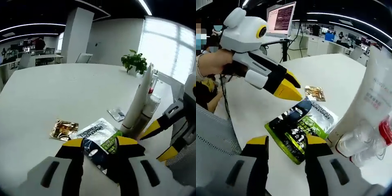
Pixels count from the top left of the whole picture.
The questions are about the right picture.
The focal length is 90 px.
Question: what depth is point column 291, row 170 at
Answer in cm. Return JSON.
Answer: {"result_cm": 11.9}

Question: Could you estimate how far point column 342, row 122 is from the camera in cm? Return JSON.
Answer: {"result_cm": 10.6}

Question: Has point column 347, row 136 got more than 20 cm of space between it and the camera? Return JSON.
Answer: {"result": false}

